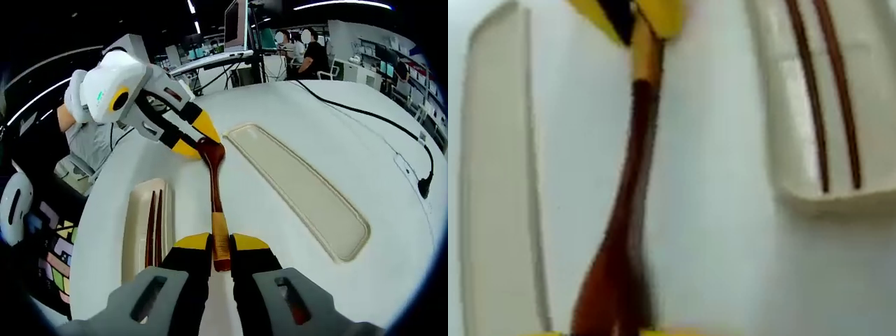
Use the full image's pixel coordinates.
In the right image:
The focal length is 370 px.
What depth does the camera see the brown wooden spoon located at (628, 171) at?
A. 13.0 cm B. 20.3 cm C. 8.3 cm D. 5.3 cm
A
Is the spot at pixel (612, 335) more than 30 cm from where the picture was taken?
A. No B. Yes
A
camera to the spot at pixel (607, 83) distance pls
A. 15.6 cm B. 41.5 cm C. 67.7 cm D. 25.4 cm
A
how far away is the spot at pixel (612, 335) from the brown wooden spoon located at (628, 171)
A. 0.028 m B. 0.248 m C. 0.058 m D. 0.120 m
C
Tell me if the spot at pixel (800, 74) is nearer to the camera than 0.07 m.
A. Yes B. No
B
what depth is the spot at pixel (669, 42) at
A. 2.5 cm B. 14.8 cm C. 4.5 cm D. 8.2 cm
B
